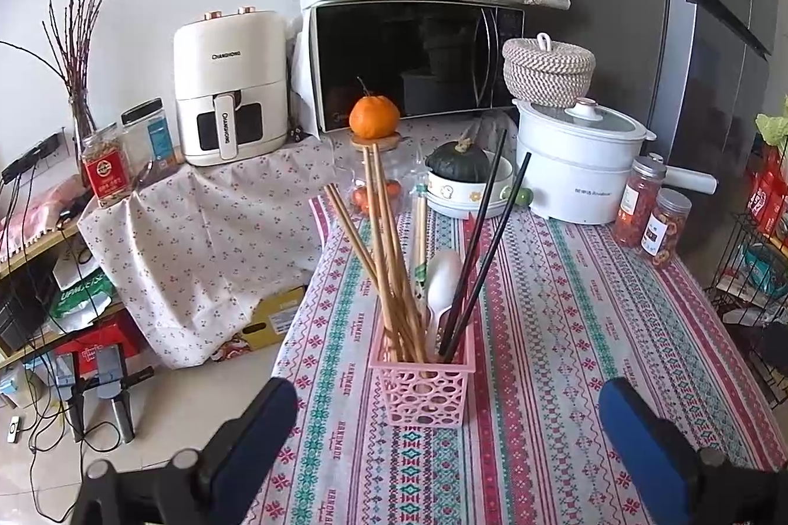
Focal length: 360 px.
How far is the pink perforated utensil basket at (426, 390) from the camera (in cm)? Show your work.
Real span ≈ 7.4 cm
Opposite edges: (371, 369), (470, 377)
Apparent span = √((470 − 371)² + (377 − 369)²) = 99 px
Depth = focal length × real span ÷ apparent span = 360 × 7.4 ÷ 99 = 26.9 cm
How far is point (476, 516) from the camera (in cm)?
24.8
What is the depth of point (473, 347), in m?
0.266
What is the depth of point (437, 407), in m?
0.292
